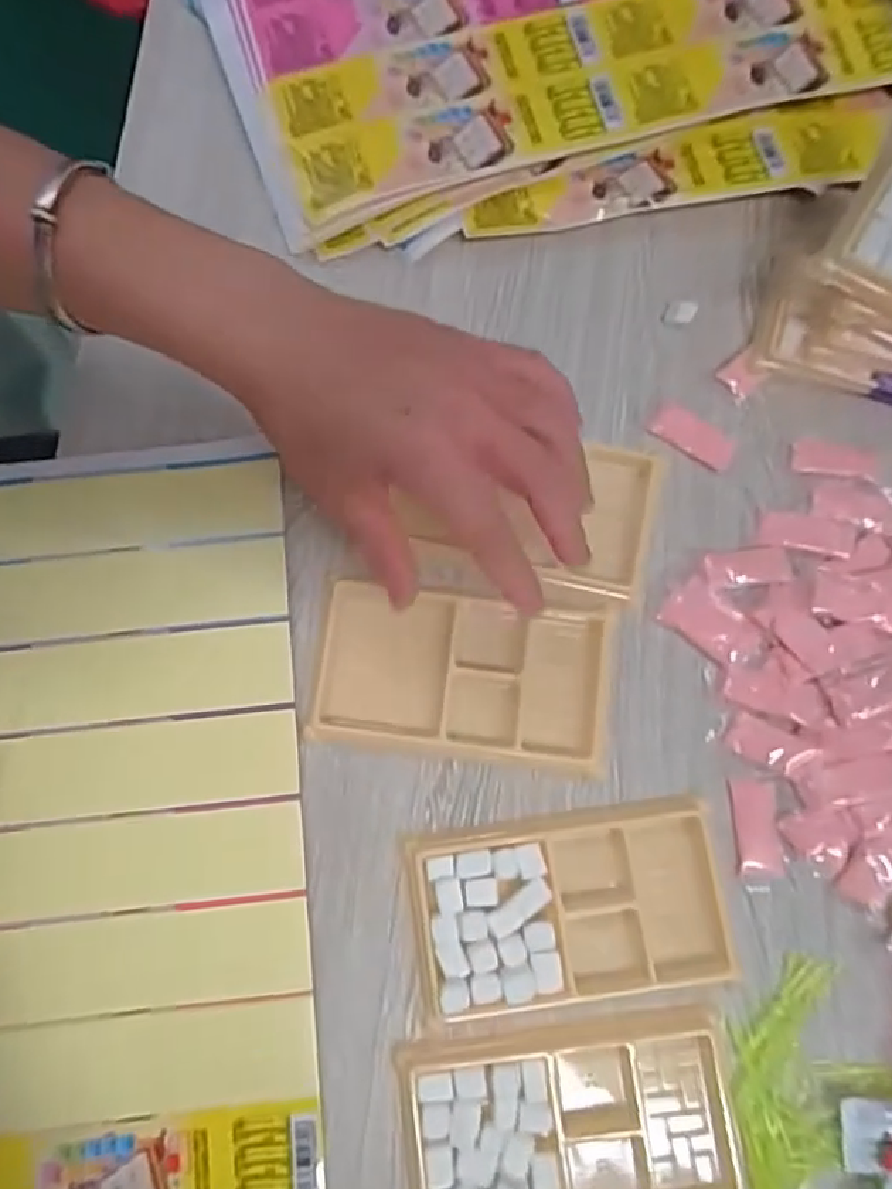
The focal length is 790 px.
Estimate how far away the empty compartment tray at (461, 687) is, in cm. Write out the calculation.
Edges: (319, 660), (609, 693)
True size ≈ 13.3 cm
Size in pixels = sqrt((609 - 319)^2 + (693 - 660)^2) = 292 px
Distance from the camera = focal length * true size / size in pixels = 790 * 13.3 / 292 = 36.0 cm
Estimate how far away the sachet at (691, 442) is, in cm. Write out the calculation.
Edges: (656, 413), (731, 460)
True size ≈ 4.4 cm
Size in pixels = sqrt((731 - 656)^2 + (460 - 413)^2) = 89 px
Distance from the camera = focal length * true size / size in pixels = 790 * 4.4 / 89 = 39.1 cm
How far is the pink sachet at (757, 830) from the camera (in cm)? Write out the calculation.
Edges: (751, 778), (764, 882)
True size ≈ 4.7 cm
Size in pixels = sqrt((764 - 751)^2 + (882 - 778)^2) = 105 px
Distance from the camera = focal length * true size / size in pixels = 790 * 4.7 / 105 = 35.4 cm
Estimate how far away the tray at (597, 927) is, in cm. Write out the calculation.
Edges: (414, 934), (719, 885)
True size ≈ 13.2 cm
Size in pixels = sqrt((719 - 414)^2 + (934 - 885)^2) = 309 px
Distance from the camera = focal length * true size / size in pixels = 790 * 13.2 / 309 = 33.7 cm
